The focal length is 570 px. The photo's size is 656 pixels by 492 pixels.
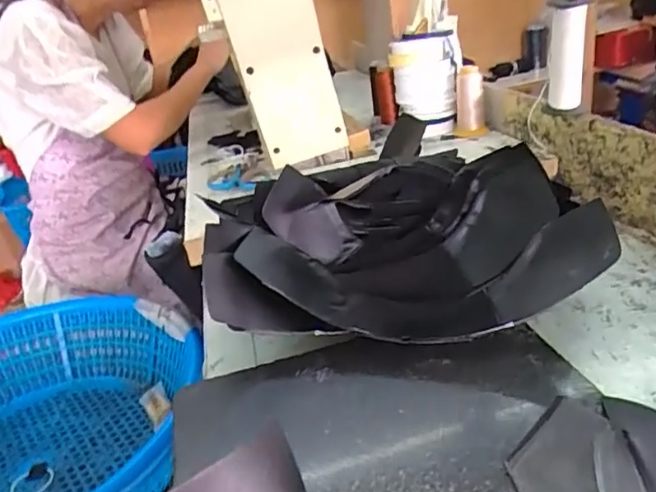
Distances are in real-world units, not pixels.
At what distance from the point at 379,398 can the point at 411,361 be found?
46 mm

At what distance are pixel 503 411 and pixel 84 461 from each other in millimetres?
694

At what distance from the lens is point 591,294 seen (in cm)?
55.9

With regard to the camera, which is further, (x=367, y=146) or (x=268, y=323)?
(x=367, y=146)

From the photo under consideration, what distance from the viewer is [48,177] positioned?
1.179 metres

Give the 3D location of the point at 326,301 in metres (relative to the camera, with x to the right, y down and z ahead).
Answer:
(-0.001, 0.049, 0.504)

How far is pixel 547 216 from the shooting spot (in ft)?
1.520

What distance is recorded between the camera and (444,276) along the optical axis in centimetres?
51.8

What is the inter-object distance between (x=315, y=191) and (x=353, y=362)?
0.188m

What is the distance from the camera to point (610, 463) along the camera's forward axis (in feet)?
1.072

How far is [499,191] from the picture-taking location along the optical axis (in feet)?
1.670

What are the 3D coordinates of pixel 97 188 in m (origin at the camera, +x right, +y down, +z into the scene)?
(-0.458, -0.114, 1.180)

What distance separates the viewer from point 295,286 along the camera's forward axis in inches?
19.50

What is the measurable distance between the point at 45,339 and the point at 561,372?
91.0 centimetres

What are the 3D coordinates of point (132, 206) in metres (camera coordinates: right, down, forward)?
(-0.407, -0.082, 1.233)

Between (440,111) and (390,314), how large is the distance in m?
0.598

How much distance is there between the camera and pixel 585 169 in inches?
29.76

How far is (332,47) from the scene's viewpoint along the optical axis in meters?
2.069

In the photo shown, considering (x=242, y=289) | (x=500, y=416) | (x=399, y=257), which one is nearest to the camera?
(x=500, y=416)

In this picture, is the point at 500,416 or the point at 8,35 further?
the point at 8,35

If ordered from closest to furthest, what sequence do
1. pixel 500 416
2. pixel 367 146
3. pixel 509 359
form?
1. pixel 500 416
2. pixel 509 359
3. pixel 367 146

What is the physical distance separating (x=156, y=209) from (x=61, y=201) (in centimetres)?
18.7
